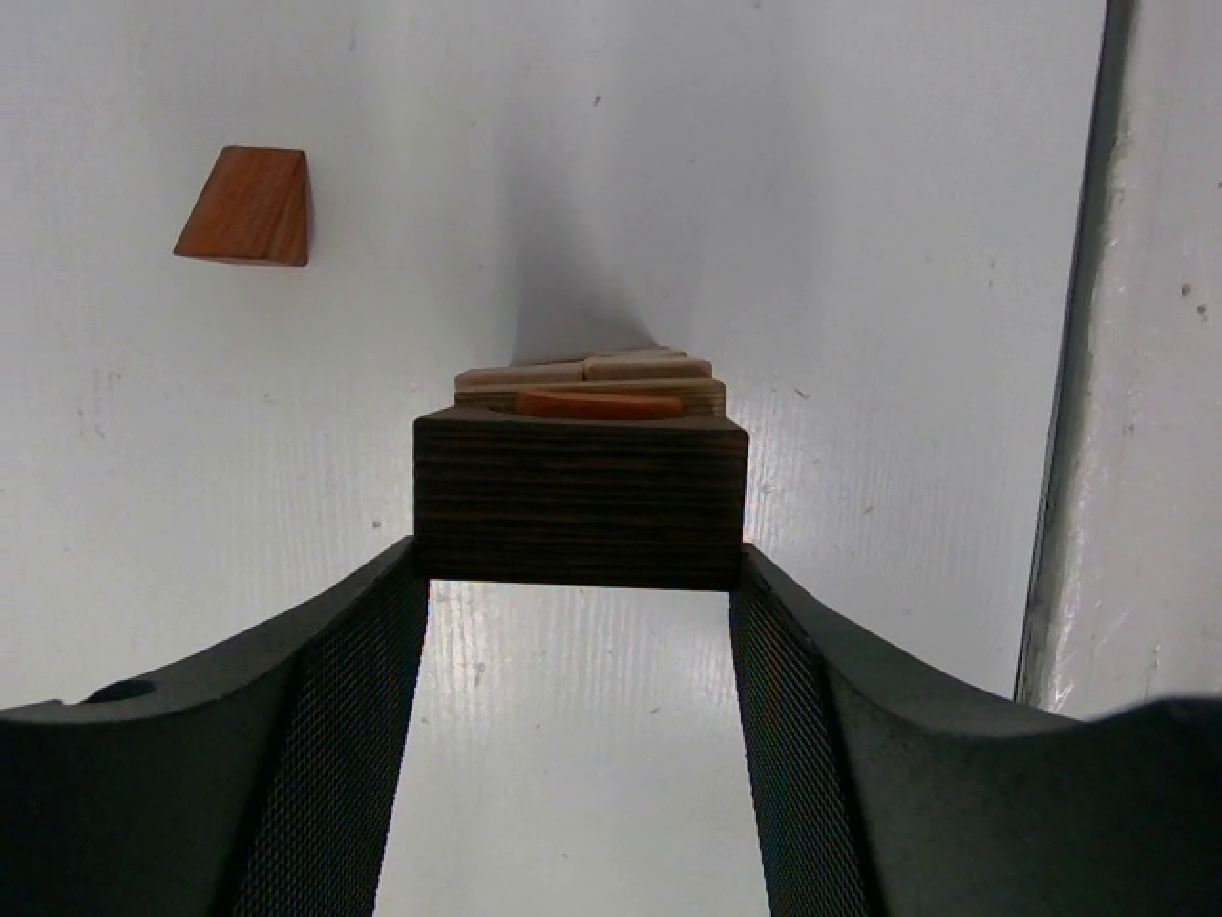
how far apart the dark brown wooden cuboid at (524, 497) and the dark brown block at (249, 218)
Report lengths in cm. Approximately 18.0 centimeters.
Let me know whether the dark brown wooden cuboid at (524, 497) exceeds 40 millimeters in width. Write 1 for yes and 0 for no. 0
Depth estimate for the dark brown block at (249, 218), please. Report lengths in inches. Approximately 9.8 inches.
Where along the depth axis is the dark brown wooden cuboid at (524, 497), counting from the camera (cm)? Approximately 13.4 centimeters.
